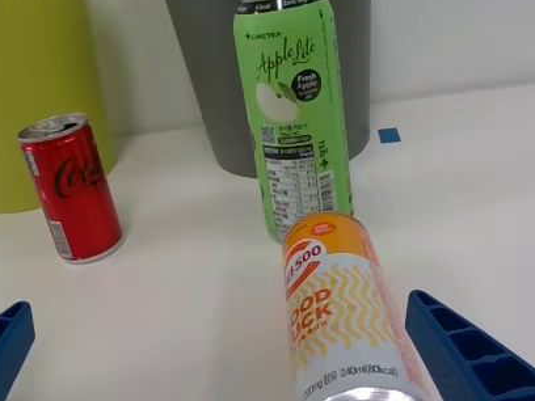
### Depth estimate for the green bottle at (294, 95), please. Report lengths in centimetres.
31.1 cm.

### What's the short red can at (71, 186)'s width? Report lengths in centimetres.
5.0 cm.

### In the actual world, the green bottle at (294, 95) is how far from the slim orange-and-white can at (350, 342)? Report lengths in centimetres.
15.8 cm.

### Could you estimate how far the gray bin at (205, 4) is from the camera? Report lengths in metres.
0.409 m.

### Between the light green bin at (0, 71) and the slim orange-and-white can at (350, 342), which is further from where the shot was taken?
The light green bin.

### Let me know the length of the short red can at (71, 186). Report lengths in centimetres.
11.1 cm.

